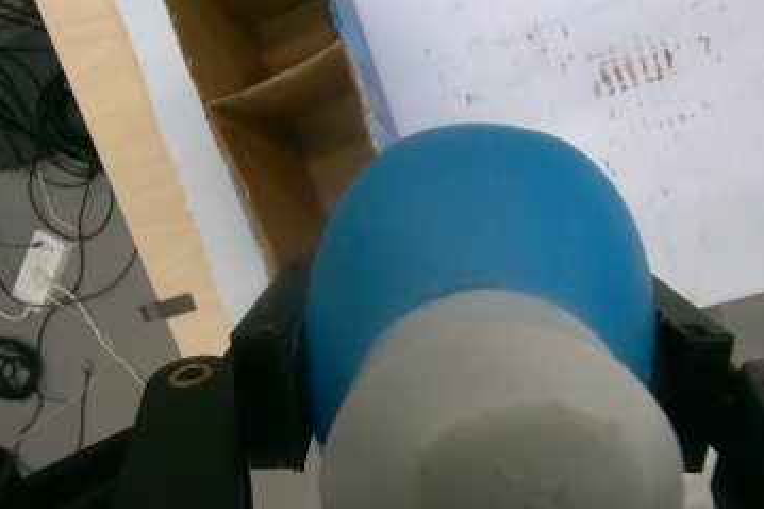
The white power strip at [39, 267] measures 11 centimetres across.
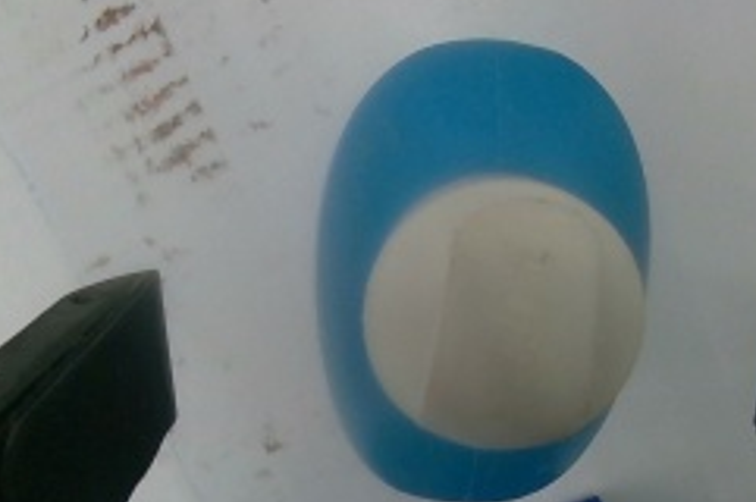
The cap at [506, 309] measures 3 centimetres across.
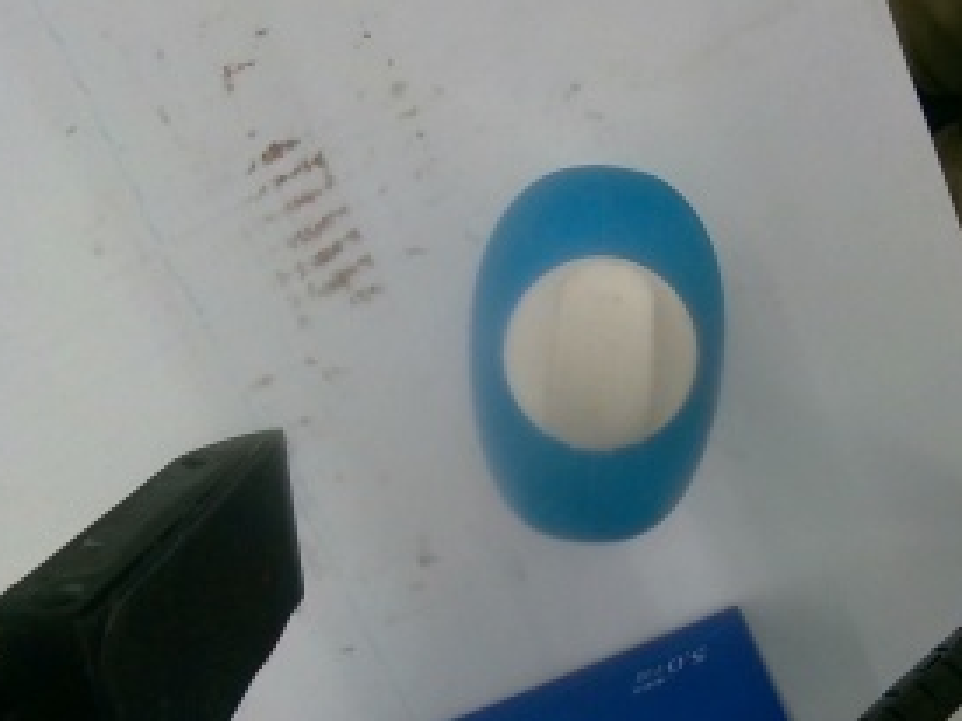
The white cap at [603, 355] measures 3 centimetres across.
